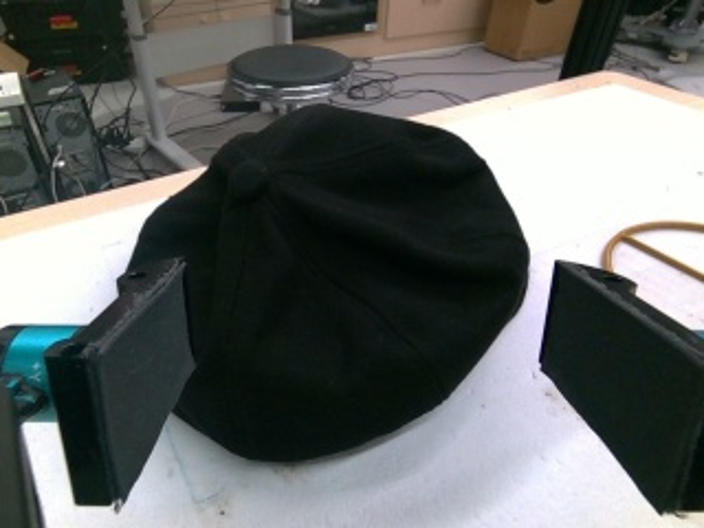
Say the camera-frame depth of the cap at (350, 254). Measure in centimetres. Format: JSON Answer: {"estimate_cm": 22.2}
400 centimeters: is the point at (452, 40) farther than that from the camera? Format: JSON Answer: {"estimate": false}
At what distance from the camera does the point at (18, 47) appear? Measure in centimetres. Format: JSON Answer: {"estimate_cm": 216.2}
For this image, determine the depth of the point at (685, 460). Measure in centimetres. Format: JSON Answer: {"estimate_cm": 7.0}
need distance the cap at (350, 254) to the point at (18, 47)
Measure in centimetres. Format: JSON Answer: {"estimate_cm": 271.1}
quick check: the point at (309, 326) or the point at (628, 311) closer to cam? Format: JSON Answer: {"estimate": "point at (628, 311)"}
